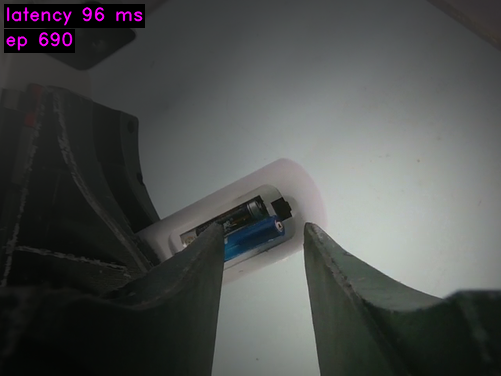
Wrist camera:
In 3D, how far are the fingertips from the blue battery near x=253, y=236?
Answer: About 0.01 metres
